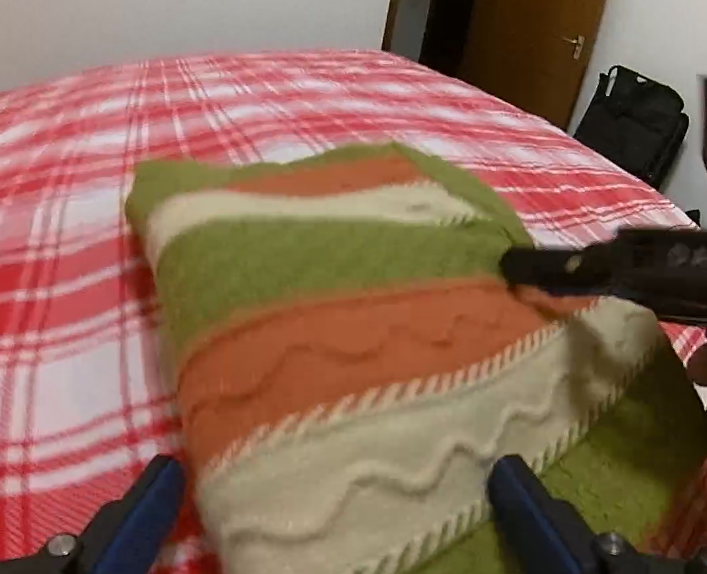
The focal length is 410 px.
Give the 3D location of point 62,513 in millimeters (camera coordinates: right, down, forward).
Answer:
(-95, 70, 91)

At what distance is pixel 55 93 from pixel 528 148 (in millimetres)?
821

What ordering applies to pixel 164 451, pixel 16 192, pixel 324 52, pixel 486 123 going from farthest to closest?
pixel 324 52, pixel 486 123, pixel 16 192, pixel 164 451

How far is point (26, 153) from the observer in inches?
12.07

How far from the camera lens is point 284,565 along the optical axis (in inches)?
2.75

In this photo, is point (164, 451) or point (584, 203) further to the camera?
point (584, 203)

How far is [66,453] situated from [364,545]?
0.109 metres

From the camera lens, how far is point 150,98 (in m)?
0.473

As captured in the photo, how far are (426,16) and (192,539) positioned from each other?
447.0cm

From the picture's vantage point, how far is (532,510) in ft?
0.254

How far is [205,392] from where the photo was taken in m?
0.100

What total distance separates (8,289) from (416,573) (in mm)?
229

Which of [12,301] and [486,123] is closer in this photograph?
[12,301]

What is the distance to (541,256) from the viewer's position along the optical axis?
0.153m

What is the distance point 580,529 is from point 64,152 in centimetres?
45.1

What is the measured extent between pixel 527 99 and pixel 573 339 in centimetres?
255.6

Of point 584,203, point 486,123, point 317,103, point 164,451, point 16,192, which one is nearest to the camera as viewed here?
point 164,451

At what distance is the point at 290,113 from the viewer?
0.428 metres

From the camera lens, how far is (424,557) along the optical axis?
79mm

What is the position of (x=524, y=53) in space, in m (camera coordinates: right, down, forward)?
(1.053, -1.484, 2.056)

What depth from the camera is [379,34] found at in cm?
195.6

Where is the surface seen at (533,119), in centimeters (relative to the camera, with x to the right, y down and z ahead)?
(36.7, -35.4, 72.7)

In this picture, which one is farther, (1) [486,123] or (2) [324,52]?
(2) [324,52]
